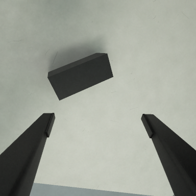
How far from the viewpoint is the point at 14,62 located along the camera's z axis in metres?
0.198

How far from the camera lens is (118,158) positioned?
37.6cm

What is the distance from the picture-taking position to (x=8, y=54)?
0.191m

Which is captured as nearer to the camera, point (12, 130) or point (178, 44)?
point (12, 130)

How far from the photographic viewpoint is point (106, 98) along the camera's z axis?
28.5cm

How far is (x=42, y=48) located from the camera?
205mm

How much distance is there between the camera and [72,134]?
0.944ft

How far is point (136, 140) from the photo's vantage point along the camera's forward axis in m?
0.375

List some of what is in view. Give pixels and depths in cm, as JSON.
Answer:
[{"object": "block", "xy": [80, 75], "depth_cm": 19.3}]

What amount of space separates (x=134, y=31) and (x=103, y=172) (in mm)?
390

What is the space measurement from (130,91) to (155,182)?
440mm

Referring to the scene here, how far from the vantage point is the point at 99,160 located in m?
0.350

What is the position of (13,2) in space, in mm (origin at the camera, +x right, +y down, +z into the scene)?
(-125, -140, 172)

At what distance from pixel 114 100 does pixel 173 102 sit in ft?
0.647

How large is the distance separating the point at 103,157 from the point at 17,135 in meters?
0.235

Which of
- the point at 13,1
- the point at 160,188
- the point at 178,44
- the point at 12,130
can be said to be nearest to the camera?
the point at 13,1

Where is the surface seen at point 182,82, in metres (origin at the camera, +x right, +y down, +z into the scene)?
(0.236, -0.045, 0.353)

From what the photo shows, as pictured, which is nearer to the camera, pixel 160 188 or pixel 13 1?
pixel 13 1
